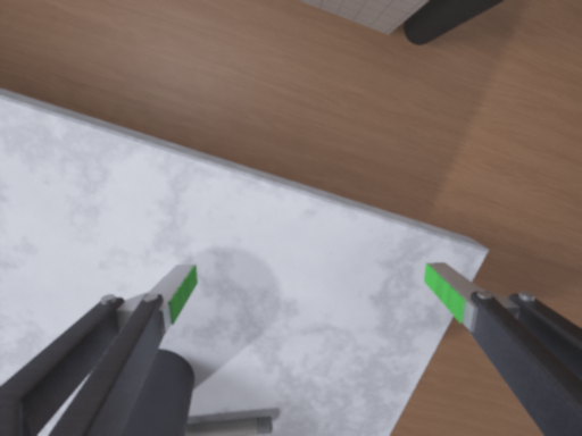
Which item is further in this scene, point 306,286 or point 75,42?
point 75,42

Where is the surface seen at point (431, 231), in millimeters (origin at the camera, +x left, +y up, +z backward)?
(-105, -10, -240)

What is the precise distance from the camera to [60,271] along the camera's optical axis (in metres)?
0.241

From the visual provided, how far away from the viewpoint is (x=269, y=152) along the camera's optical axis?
2.956 ft

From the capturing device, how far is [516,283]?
3.387 feet

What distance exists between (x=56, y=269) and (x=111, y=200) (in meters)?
0.073

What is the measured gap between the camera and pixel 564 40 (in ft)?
2.725

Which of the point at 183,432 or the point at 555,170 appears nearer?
the point at 183,432

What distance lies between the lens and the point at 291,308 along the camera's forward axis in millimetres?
253

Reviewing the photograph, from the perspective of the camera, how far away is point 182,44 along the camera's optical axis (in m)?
0.820

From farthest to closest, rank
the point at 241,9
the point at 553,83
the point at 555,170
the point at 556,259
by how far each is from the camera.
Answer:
the point at 556,259, the point at 555,170, the point at 553,83, the point at 241,9

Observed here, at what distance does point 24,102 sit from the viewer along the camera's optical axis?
20.8cm

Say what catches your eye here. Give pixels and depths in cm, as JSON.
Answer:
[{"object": "cup", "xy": [163, 397], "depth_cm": 21.7}, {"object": "marker", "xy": [232, 427], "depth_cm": 27.4}]

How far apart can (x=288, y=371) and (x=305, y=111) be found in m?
0.733

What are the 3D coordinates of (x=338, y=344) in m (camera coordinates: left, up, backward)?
(-0.039, -0.104, -0.263)

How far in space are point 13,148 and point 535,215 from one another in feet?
3.903

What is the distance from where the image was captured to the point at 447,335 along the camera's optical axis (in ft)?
3.561

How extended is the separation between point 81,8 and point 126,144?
2.781 ft
